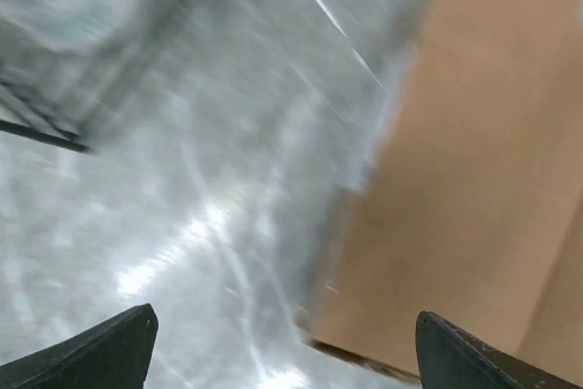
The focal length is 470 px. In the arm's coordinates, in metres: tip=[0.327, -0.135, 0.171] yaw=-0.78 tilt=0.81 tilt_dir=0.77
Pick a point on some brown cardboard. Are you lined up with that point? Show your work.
Brown cardboard: pixel (518, 215)
Going straight down, the gripper lands at: (289, 273)
Gap right in the picture ≈ 0.150 m
Gap up in the picture ≈ 0.040 m
Picture right, in the arm's axes = (cos(yaw), sin(yaw)) = (cos(-0.78), sin(-0.78)) = (0.711, -0.703)
Picture up, in the arm's axes = (-sin(yaw), cos(yaw)) = (0.703, 0.711)
Move = gap right × picture right + gap up × picture up = 0.150 × (0.711, -0.703) + 0.040 × (0.703, 0.711) = (0.135, -0.077) m
Goal = tip + move = (0.327, -0.135) + (0.135, -0.077) = (0.462, -0.212) m
Distance to move = √(0.135² + (-0.077)²) = 0.155 m
Lined up (within 0.02 m)? 0.155 ≥ 0.02, so no
